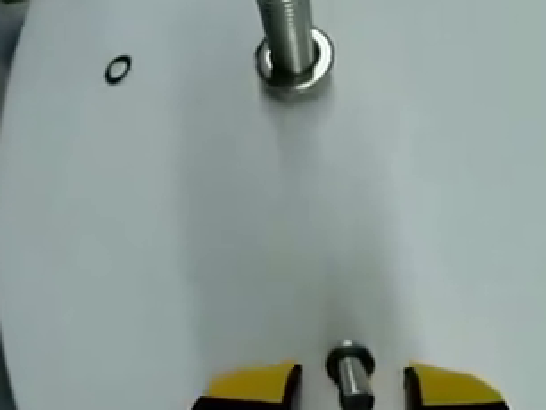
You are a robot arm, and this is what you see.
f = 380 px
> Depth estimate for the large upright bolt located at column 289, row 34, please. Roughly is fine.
13 cm
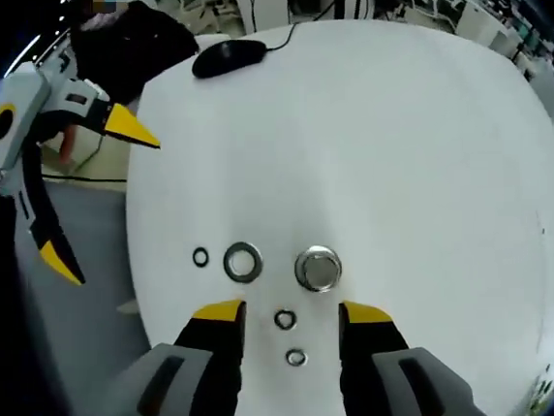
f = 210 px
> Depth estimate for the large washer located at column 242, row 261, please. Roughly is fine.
17 cm
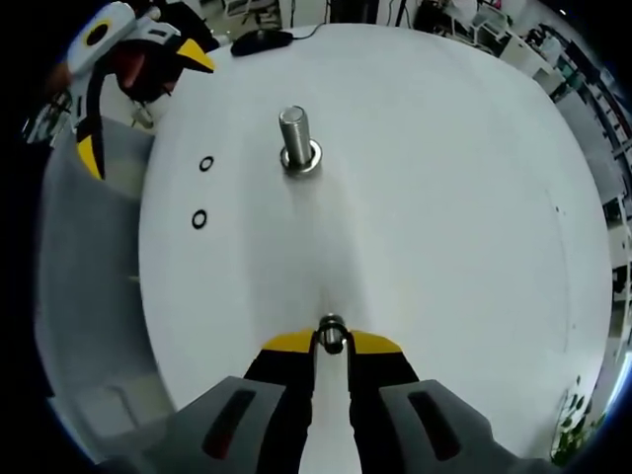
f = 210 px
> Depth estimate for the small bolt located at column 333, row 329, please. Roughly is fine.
12 cm
